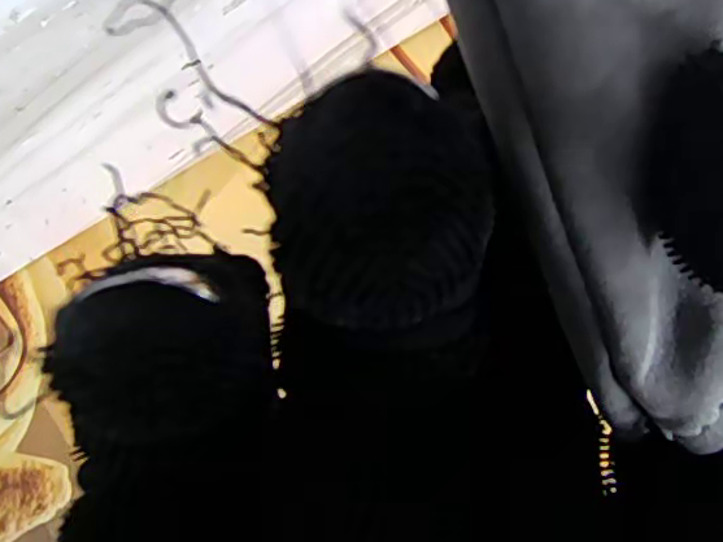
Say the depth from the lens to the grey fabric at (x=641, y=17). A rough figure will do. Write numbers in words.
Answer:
three inches
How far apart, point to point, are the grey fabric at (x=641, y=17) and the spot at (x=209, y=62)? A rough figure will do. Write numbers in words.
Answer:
thirteen inches
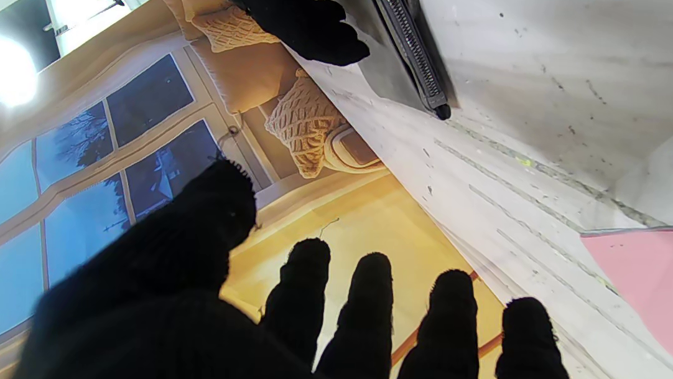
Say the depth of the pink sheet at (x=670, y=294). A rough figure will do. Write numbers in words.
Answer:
seven inches
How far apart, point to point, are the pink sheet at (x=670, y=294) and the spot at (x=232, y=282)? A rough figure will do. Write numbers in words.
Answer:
twenty-one inches
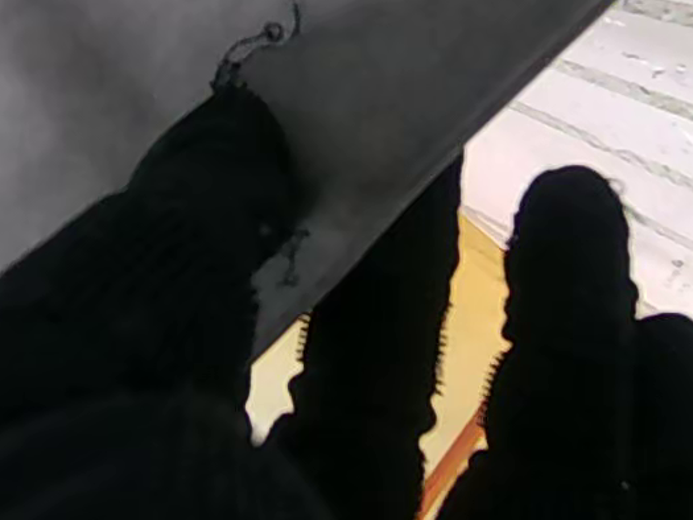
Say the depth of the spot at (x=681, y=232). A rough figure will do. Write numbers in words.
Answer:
twelve inches
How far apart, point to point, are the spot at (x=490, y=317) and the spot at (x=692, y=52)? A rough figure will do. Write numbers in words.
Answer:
fourteen inches
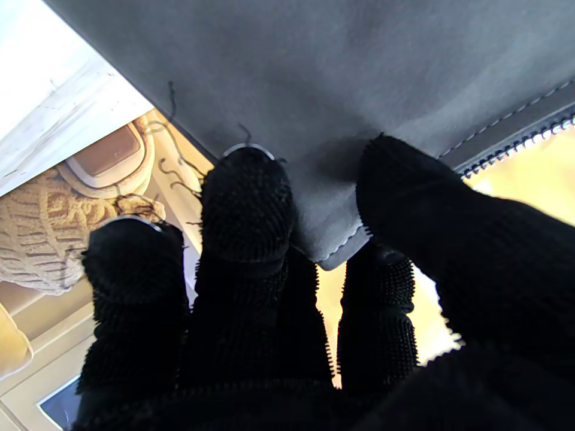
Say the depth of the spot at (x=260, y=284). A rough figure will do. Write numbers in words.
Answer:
three inches
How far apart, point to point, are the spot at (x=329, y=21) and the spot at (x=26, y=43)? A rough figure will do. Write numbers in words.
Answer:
eight inches
